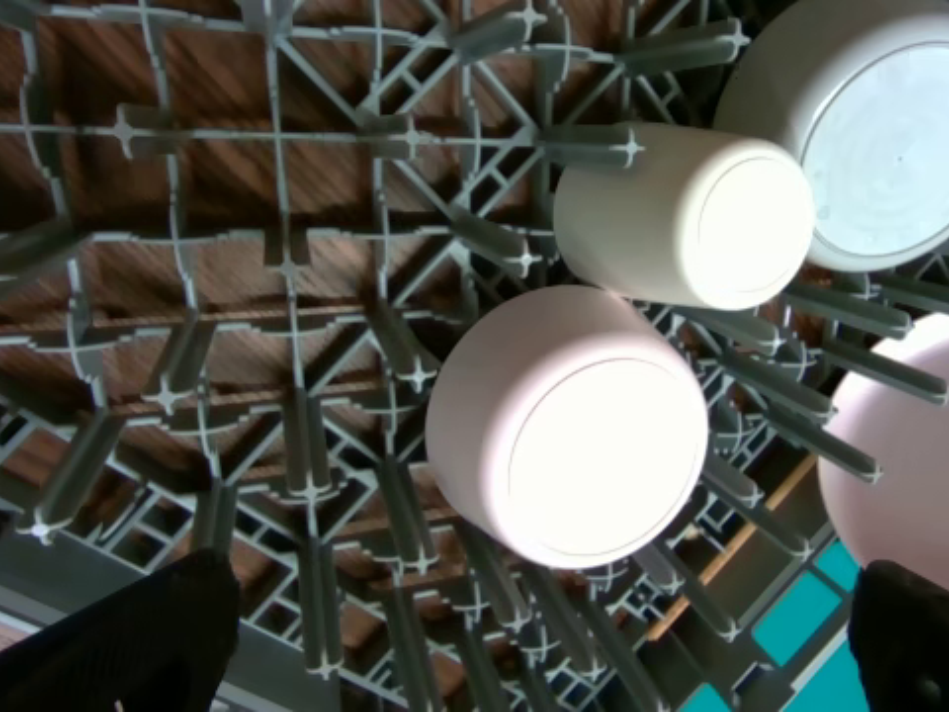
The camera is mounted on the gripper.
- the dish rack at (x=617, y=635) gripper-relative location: 4 centimetres to the right; 22 centimetres down; 18 centimetres forward
